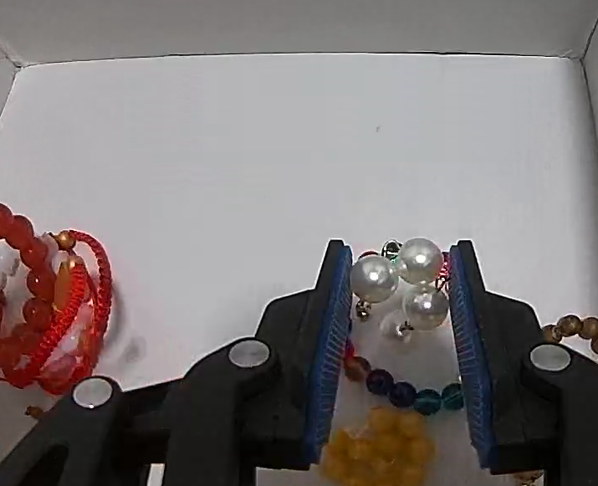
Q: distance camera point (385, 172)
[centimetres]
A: 20.9 centimetres from the camera.
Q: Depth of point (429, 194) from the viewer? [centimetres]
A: Roughly 20.2 centimetres.
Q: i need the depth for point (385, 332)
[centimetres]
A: Looks like 18.9 centimetres.
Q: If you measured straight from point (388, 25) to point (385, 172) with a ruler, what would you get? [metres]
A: About 0.066 metres apart.
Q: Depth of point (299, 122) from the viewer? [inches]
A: I'd estimate 8.9 inches.
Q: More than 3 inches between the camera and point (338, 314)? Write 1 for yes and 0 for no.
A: 1
